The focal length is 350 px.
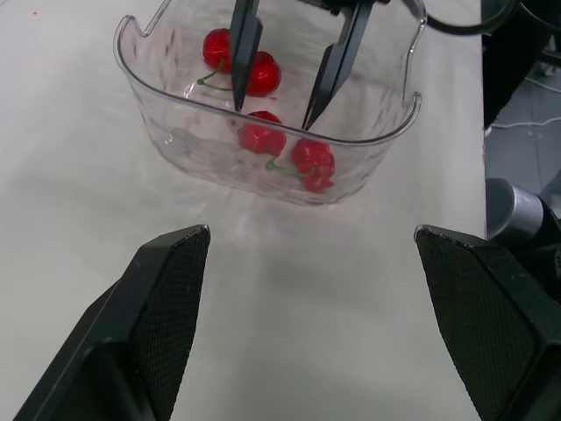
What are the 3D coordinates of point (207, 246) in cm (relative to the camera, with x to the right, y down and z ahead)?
(-2.2, 1.0, 10.2)

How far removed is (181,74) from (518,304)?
0.806 ft

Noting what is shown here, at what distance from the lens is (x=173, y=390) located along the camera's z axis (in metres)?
0.072

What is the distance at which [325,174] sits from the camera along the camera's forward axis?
0.226 metres

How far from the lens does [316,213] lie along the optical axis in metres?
0.214

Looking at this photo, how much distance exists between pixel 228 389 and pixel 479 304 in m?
0.116

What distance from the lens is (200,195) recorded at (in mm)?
207

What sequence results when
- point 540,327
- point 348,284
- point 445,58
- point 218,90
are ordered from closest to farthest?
point 540,327, point 348,284, point 218,90, point 445,58

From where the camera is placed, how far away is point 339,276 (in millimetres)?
196

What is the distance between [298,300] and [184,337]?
11.3 centimetres

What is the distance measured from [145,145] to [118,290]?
17.1 cm

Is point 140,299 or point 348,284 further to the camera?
point 348,284

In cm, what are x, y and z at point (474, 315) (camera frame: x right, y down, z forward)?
(4.0, 2.1, 7.2)

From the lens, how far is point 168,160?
214 mm

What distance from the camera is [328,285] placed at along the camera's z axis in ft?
0.632

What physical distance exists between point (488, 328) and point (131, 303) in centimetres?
6.8

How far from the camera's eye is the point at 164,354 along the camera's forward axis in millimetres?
67

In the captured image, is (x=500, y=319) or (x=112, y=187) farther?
(x=112, y=187)

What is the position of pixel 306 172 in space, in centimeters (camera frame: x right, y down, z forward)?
(1.6, -2.7, 22.5)

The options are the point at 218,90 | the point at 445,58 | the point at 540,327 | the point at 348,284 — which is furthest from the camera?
the point at 445,58

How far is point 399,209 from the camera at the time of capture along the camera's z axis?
0.735 ft

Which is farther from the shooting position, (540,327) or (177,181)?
(177,181)
